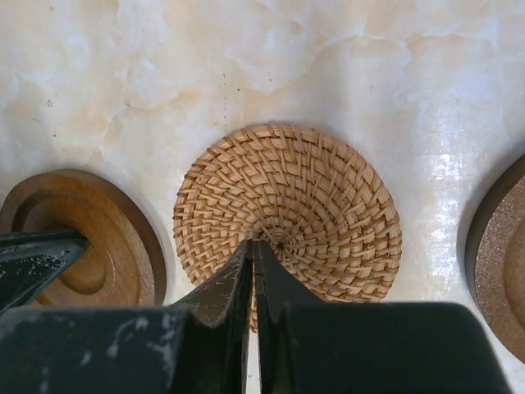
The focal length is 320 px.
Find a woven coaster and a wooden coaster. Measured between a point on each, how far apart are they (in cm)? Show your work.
Woven coaster: at (287, 185), depth: about 13.9 cm
Wooden coaster: at (120, 270), depth: about 17.6 cm
Offset in the image plane: about 9.9 cm
Depth offset = 17.6 - 13.9 = 3.7 cm
Straight-line distance = sqrt(offset in the image plane^2 + depth offset^2) = sqrt(9.9^2 + 3.7^2) = 10.6 cm
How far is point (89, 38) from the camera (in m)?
0.151
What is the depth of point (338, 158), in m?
0.130
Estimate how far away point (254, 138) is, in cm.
13.8
